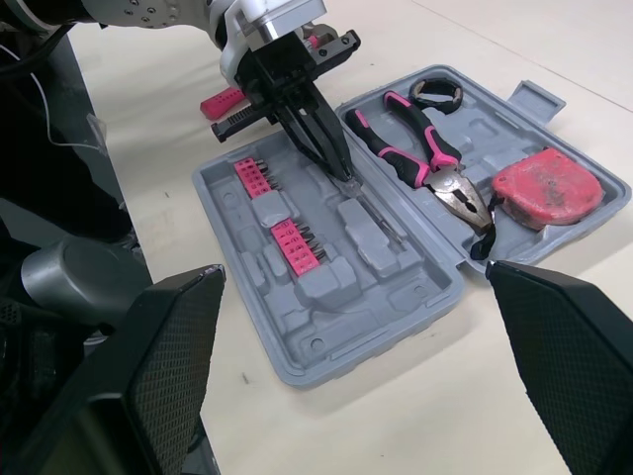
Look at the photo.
Input: Tell me the distance from the viewpoint to the black tape roll at <436, 95>. A rough figure will do.
Output: Approx. 13in
Input: Which is nearer in depth, the point at <380, 80> or the point at <521, 137>?
Output: The point at <521, 137>
Input: Can you tell how far the point at <303, 396> is from the camera? A rough figure will do.
Output: Approx. 9in
Input: The point at <390, 243> is how far from the camera? A rough figure will do.
Output: Approx. 10in
Input: Which one is closer up, the point at <433, 52> or the point at <418, 375>?
Output: The point at <418, 375>
Input: Can you measure the black tape roll at <436, 95> to the point at <418, 375>? A rough figure will do.
Output: Approx. 10in
Input: What distance is there between the point at <521, 137> and the point at <380, 80>? A rough figure will do.
Output: Approx. 6in
